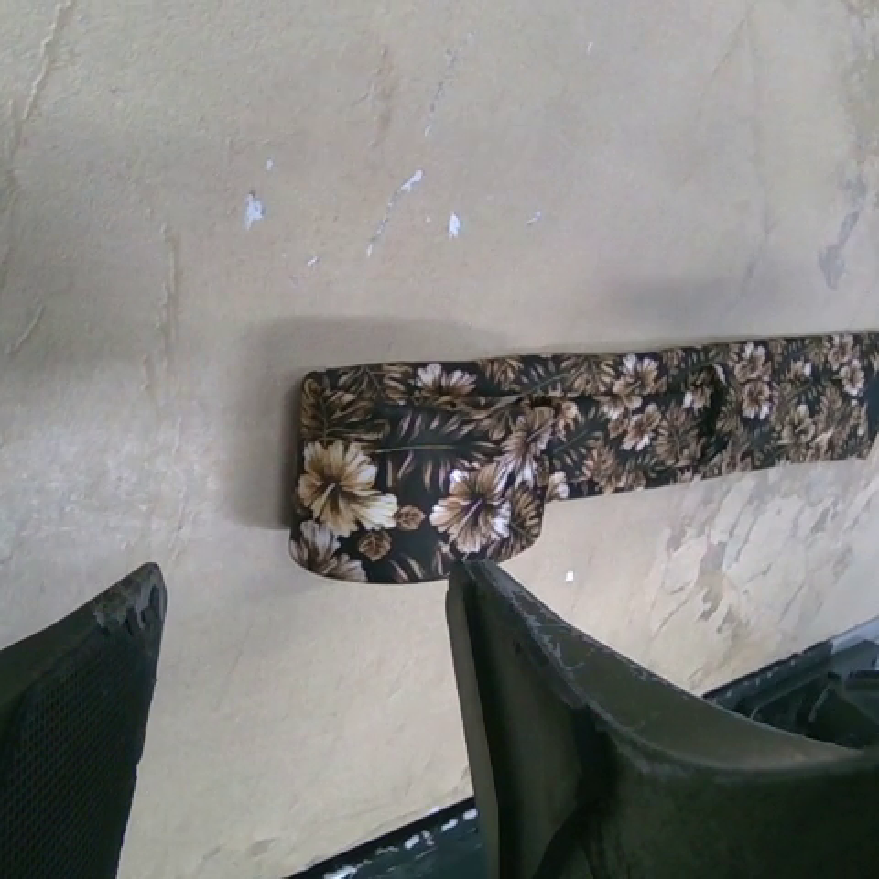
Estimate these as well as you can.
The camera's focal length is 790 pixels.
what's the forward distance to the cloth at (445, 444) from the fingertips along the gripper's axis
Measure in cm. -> It's 5.4 cm.
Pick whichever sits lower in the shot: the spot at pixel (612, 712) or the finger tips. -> In the shot, the spot at pixel (612, 712) appears lower than the finger tips.
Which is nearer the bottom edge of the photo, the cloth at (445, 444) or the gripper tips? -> The gripper tips are nearer the bottom of the photo than the cloth at (445, 444).
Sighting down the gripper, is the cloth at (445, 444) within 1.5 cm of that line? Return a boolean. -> False
